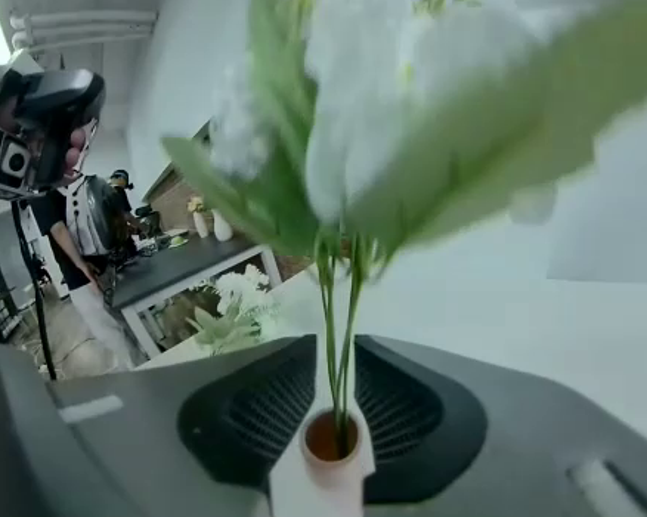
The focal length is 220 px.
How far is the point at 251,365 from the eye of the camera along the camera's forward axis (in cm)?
7.7

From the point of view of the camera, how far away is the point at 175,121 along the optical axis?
1.306 metres

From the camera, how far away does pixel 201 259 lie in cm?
107.5

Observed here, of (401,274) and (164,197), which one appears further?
(164,197)

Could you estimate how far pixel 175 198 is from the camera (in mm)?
2400

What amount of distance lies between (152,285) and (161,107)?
1626mm

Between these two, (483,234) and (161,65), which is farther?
(161,65)

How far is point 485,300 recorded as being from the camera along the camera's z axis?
0.355m

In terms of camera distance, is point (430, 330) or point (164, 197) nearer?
point (430, 330)

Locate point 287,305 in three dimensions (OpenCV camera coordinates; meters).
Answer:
(-0.081, 0.104, 0.497)

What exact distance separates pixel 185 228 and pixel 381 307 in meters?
2.843

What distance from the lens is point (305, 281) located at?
58.2cm

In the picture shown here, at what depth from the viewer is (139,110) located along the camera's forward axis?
2.027 meters

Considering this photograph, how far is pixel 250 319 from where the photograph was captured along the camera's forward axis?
1.238ft

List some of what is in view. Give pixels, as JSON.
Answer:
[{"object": "narrow white vase", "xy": [328, 449]}]

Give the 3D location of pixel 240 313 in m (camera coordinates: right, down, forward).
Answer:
(-0.144, 0.097, 0.376)

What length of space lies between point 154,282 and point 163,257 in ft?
1.773

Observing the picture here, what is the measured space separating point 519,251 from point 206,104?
4.635 feet
